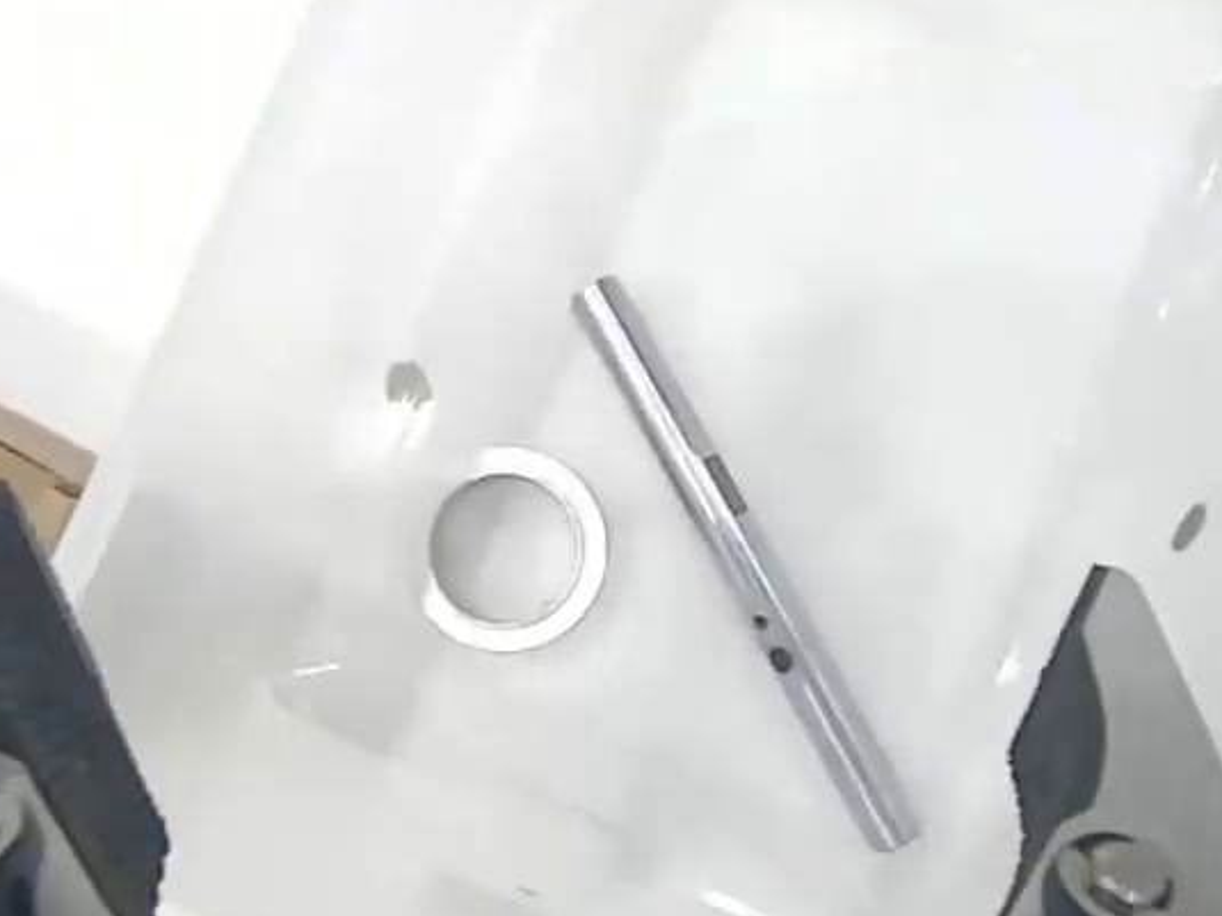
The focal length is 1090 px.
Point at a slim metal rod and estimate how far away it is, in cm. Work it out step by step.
Pixel: (748, 595)
Endpoints: (592, 282), (903, 849)
Apparent size = √((903 - 592)² + (849 - 282)²) = 647 px
True size ≈ 15.6 cm
Depth = focal length · true size / apparent size = 1090 · 15.6 / 647 = 26.3 cm
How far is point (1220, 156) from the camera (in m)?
0.26
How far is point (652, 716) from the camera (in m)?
0.27
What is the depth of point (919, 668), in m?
0.26
